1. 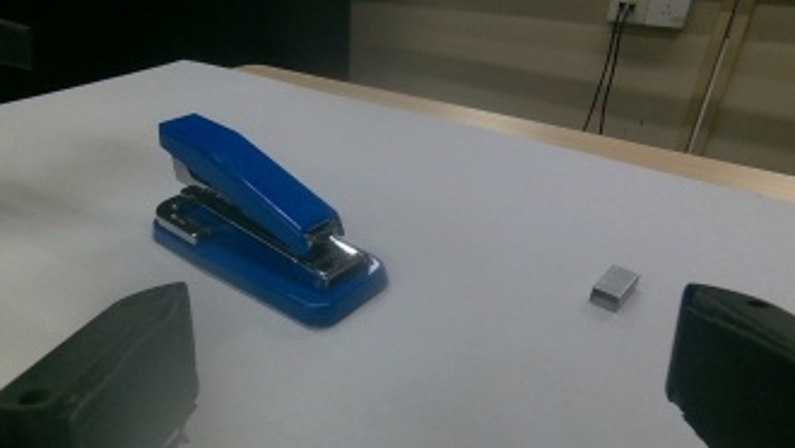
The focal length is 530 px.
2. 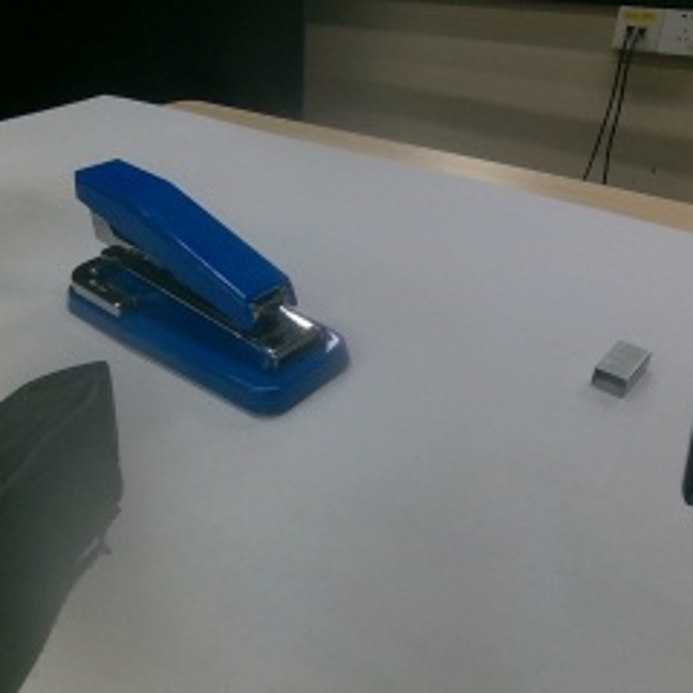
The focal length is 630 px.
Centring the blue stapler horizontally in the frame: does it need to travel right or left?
right
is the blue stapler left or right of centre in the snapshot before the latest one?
left
